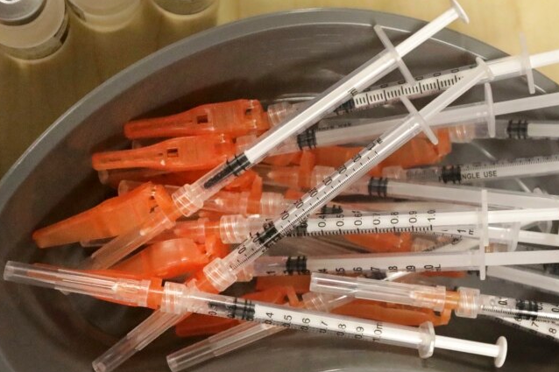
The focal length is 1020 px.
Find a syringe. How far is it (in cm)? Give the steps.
Location: (241, 309)
Edges: (4, 270), (503, 352)
Span in pixels = sqrt((503 - 4)^2 + (352 - 270)^2) = 506 px
True span: about 16.1 cm
Distance = focal length * true span / span in pixels = 1020 * 16.1 / 506 = 32.5 cm
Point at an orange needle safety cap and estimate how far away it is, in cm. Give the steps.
Location: (203, 121)
Edges: (123, 129), (265, 114)
Span in pixels = sqrt((265 - 123)^2 + (129 - 114)^2) = 143 px
True span: about 4.6 cm
Distance = focal length * true span / span in pixels = 1020 * 4.6 / 143 = 32.8 cm
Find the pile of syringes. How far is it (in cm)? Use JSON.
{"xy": [392, 226], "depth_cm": 33.1}
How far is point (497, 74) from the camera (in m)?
0.323
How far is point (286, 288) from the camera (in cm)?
34.8
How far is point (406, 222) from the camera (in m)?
0.330
